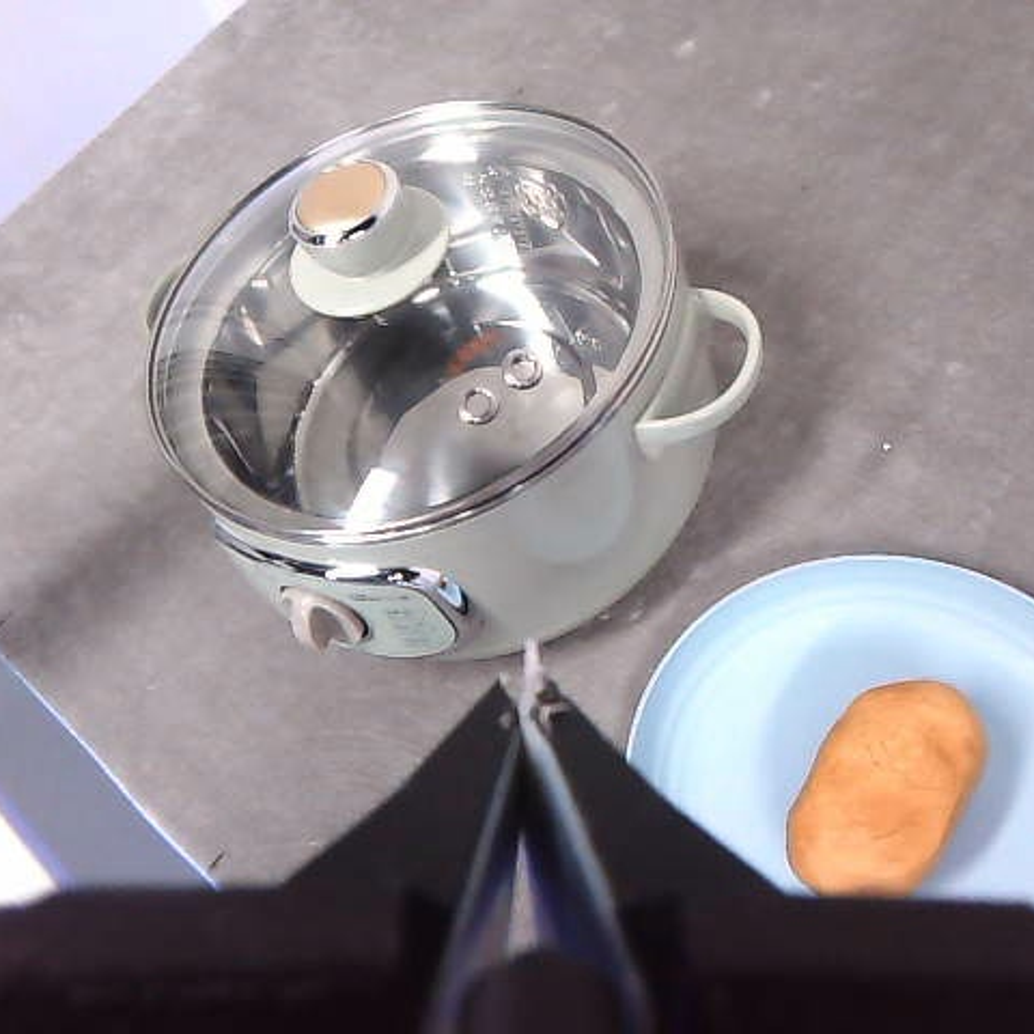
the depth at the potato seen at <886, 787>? Approx. 34.1 centimeters.
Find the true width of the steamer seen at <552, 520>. Approx. 22.8 centimeters.
